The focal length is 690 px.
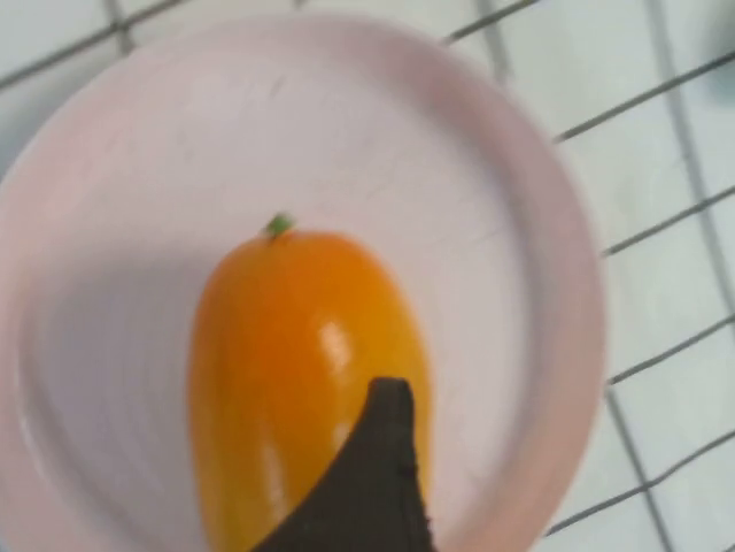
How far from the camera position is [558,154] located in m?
0.20

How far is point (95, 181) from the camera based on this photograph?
20.2cm

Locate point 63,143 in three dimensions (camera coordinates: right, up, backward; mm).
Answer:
(-83, 40, -195)

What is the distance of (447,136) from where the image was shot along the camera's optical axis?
0.21 m

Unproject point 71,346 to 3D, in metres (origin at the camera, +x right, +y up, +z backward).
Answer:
(-0.088, -0.019, -0.212)

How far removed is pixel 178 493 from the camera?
223mm

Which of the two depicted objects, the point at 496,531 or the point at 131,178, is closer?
the point at 131,178

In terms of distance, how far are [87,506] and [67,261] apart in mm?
76

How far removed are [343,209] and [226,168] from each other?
37mm

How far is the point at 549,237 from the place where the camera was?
8.39 inches

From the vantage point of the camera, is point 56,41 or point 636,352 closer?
point 56,41

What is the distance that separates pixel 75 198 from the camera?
202 millimetres

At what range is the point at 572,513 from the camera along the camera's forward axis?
0.24 m

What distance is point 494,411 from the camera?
226 mm

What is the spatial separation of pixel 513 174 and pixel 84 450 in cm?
15.7

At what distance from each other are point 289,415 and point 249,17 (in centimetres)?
10.9

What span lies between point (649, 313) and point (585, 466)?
5.6 centimetres

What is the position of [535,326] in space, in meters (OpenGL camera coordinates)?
(0.055, -0.013, -0.220)

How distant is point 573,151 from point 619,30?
0.04 meters

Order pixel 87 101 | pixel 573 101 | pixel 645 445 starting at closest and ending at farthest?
1. pixel 87 101
2. pixel 573 101
3. pixel 645 445

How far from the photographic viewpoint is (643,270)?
22.3 cm

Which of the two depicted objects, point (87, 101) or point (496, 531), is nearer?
point (87, 101)

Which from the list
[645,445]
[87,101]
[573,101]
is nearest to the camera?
[87,101]
